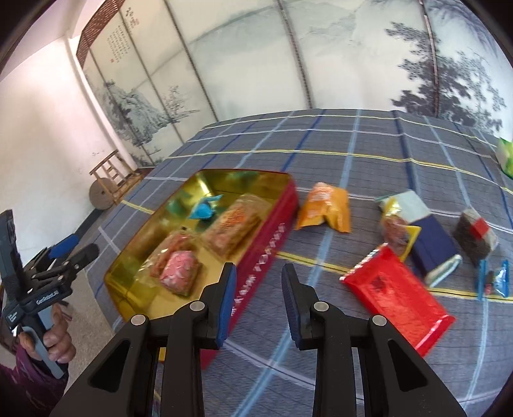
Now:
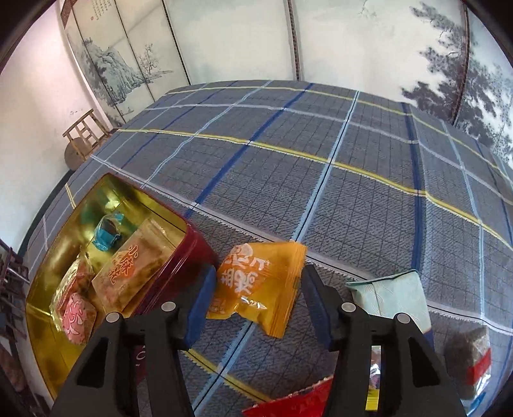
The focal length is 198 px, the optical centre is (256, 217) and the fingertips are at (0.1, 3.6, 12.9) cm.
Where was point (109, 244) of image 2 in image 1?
[210, 215]
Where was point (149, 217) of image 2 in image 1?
[242, 195]
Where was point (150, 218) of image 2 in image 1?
[243, 194]
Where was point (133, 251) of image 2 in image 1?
[240, 208]
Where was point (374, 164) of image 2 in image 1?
[377, 151]
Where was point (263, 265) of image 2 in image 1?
[331, 189]
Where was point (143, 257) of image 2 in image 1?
[248, 210]
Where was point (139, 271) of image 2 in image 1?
[247, 218]
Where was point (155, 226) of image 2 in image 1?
[250, 196]
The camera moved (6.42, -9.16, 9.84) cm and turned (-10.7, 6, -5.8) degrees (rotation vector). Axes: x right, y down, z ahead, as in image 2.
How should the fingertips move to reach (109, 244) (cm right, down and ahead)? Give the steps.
Same point in image 1: (210, 215)
Lens distortion: too large to triangulate
Estimated depth ≈ 16.6 cm
Right of the camera ≈ -15.6 cm
Down from the camera ≈ 2.9 cm
From the fingertips = (right, down, depth) - fingertips = (-15.6, 2.9, 16.6) - (0.1, 3.6, 12.9) = (-15.7, -0.7, 3.7) cm
Would the fingertips close on that exact spot? no
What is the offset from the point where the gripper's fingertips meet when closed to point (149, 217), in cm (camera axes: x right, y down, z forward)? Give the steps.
Same point in image 1: (242, 195)
Lens distortion: too large to triangulate
Estimated depth ≈ 18.2 cm
Right of the camera ≈ -11.0 cm
Down from the camera ≈ 0.0 cm
From the fingertips = (right, down, depth) - fingertips = (-11.0, 0.0, 18.2) - (0.1, 3.6, 12.9) = (-11.1, -3.6, 5.3) cm
Would the fingertips close on that exact spot? no
